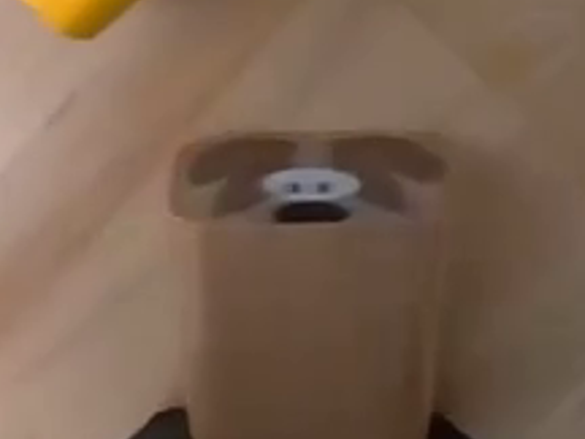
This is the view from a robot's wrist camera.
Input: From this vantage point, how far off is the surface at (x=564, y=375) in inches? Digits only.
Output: 3.9
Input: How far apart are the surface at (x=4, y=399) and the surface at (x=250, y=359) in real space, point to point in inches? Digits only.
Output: 1.5
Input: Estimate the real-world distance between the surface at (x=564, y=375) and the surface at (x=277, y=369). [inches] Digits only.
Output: 1.3
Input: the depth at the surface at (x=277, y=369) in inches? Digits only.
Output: 3.3
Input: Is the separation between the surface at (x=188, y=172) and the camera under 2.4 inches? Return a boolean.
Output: false
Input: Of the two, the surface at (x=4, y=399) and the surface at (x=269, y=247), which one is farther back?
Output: surface at (x=4, y=399)
